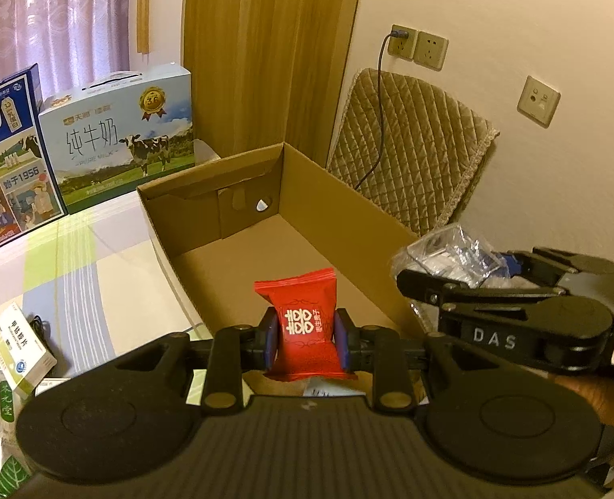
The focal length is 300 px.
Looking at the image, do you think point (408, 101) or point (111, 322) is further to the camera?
point (408, 101)

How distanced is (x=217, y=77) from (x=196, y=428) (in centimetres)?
70.1

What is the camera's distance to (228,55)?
0.556 metres

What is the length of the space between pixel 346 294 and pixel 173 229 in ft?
0.801

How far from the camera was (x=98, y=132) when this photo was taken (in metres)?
0.372

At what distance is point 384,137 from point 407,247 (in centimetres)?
63.0

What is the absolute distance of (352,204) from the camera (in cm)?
34.5

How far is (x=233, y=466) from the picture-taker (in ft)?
0.137

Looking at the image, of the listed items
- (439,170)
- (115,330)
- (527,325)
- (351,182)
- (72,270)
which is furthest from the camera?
(351,182)

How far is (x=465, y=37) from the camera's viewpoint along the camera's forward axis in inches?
19.33

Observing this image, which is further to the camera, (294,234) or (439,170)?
(439,170)

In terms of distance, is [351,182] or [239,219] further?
[351,182]

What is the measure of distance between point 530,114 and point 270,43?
2.046ft

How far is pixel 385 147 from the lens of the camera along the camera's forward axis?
739 millimetres

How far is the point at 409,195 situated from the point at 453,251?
0.585 meters

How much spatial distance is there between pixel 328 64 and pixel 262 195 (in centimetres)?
56.9

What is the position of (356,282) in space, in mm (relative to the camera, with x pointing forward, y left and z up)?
(399, -67, -45)

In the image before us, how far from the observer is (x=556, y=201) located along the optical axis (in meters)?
0.494

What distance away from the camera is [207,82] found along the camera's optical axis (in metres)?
0.573

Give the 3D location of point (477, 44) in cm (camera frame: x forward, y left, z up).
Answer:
(47.8, -38.8, 46.3)

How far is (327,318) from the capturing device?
14.6 cm

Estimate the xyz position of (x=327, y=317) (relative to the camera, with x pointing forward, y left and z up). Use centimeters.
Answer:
(14.6, -1.0, -3.4)

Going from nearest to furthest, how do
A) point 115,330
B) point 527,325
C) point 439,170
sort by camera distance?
point 527,325, point 115,330, point 439,170
